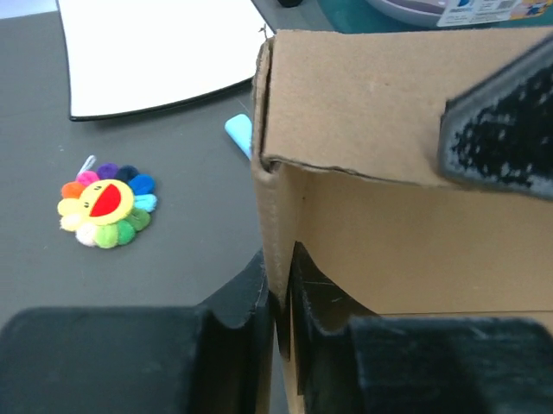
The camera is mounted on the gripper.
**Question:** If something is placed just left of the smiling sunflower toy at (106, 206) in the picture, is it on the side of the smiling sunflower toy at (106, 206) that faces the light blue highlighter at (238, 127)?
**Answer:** No

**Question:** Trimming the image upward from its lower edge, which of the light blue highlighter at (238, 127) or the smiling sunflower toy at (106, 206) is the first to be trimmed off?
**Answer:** The smiling sunflower toy

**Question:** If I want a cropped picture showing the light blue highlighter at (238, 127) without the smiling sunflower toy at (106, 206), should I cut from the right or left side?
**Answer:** Left

